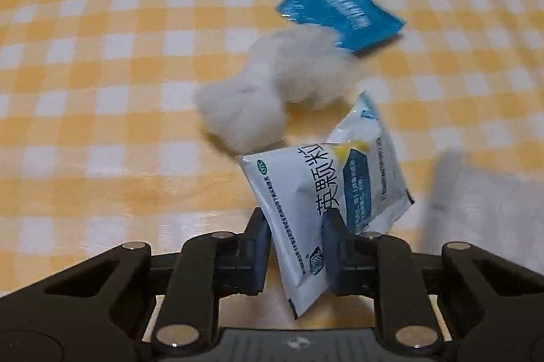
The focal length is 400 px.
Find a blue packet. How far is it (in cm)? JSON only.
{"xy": [335, 3], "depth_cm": 25.3}
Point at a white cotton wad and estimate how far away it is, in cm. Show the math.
Pixel: (296, 64)
Edge pixels: (210, 133), (338, 39)
Span in pixels = sqrt((338 - 210)**2 + (133 - 39)**2) = 159 px
True span ~ 8.4 cm
Depth = focal length * true span / span in pixels = 400 * 8.4 / 159 = 21.1 cm
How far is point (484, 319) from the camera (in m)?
0.062
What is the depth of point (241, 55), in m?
0.240
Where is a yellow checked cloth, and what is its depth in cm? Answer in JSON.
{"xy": [34, 135], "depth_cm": 19.0}
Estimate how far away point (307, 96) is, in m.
0.212
